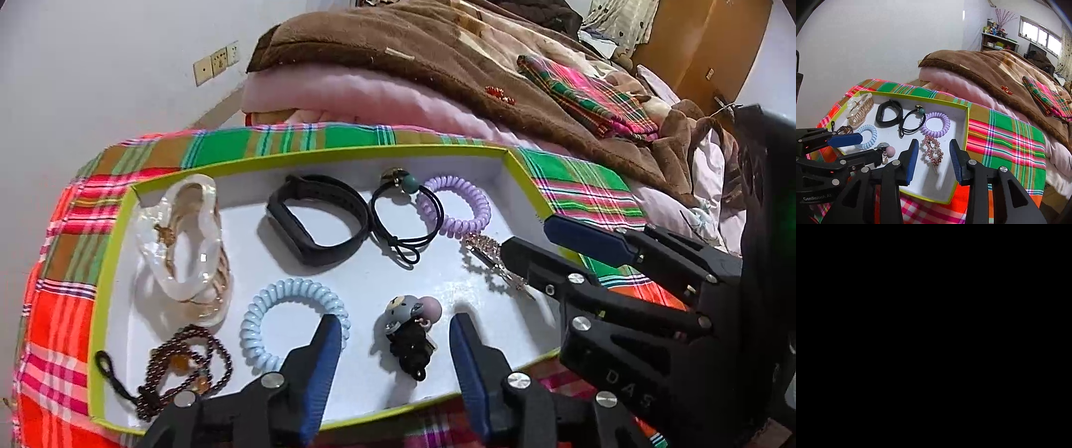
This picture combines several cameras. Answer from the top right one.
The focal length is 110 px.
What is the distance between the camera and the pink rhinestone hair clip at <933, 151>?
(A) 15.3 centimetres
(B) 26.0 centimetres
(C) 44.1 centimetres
A
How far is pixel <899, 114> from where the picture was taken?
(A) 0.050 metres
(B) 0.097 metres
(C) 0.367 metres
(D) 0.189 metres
D
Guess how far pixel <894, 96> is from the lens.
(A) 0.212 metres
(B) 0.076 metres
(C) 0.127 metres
A
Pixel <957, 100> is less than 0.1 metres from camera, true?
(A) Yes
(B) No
B
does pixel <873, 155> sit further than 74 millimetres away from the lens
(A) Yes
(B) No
A
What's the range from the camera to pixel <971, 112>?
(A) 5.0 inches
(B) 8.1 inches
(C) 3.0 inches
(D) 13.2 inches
B
